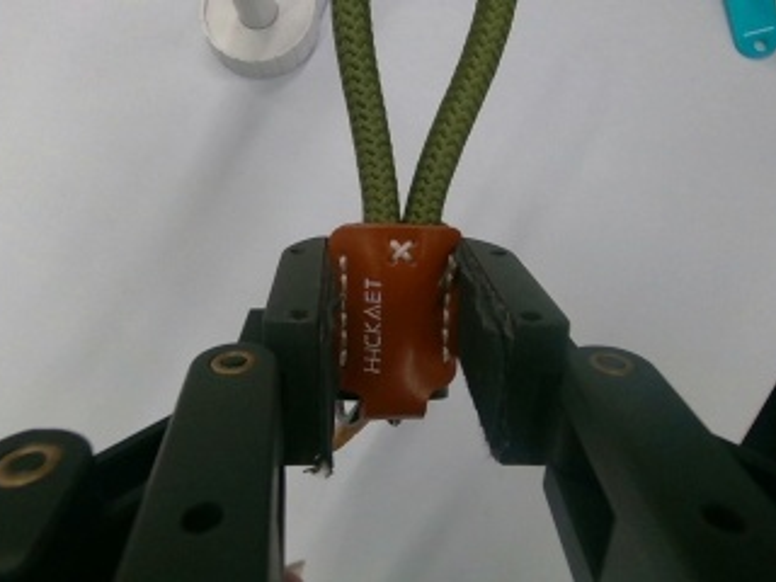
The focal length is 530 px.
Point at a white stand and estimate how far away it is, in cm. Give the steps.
Location: (263, 32)
Edge pixels: (209, 38), (316, 38)
Apparent span = 316 - 209 = 107 px
Real span ~ 5.4 cm
Depth = focal length * real span / apparent span = 530 * 5.4 / 107 = 26.7 cm
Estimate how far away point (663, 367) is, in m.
0.26
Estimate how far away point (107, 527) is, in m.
0.06
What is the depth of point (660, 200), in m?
0.26
